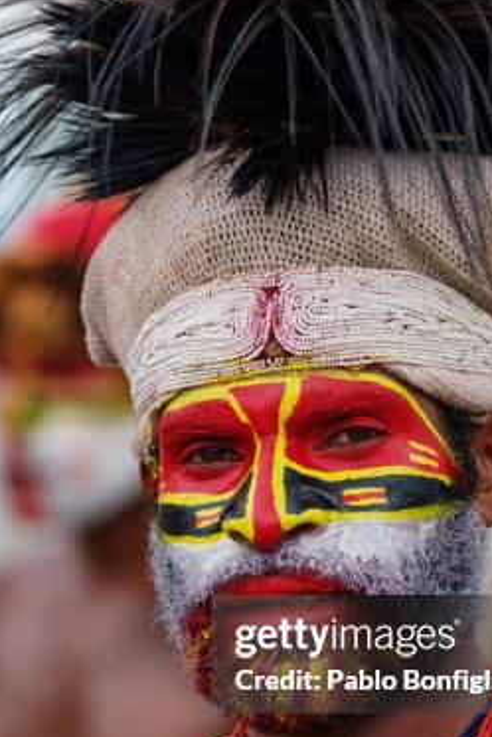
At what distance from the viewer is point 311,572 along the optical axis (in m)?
2.99

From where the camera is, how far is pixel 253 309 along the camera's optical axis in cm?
313

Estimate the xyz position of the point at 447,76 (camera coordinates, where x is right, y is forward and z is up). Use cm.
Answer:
(30, 311, 43)

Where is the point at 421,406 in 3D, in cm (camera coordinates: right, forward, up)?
(26, 312, -6)

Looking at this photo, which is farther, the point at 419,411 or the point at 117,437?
the point at 117,437

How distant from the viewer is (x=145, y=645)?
7214 mm

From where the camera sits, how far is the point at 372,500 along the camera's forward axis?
3034 mm

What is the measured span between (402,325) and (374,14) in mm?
462

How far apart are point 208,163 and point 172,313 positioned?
0.24m

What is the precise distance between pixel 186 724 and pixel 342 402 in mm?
3703

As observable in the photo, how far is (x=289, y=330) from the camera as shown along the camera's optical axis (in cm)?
310

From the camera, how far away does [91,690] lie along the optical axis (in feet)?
23.4

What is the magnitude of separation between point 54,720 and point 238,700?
417 cm

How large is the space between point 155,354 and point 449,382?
459 millimetres

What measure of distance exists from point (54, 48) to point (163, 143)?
230 mm

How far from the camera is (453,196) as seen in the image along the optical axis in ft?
10.2

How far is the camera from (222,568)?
3.05 metres

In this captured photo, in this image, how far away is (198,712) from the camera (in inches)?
259

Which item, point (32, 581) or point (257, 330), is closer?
point (257, 330)

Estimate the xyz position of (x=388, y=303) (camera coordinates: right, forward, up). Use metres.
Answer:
(0.21, 3.11, 0.10)

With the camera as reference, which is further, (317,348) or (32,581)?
(32,581)
